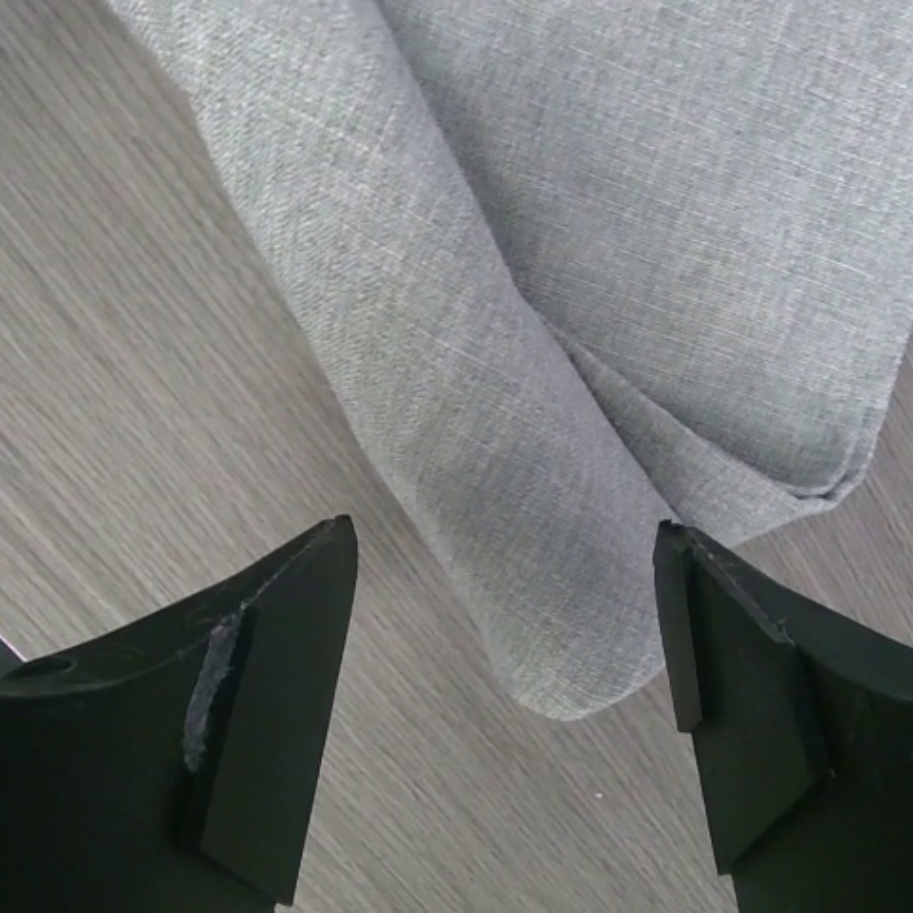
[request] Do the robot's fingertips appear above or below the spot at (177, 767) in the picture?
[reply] In the picture, the robot's fingertips are above the spot at (177, 767).
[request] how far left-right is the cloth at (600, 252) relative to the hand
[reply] I need to move sideways to line up with the cloth, and the move is 23 millimeters to the right.
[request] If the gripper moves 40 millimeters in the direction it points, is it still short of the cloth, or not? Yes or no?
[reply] yes
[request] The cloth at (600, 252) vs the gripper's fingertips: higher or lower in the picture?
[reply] The cloth at (600, 252) is higher in the picture.
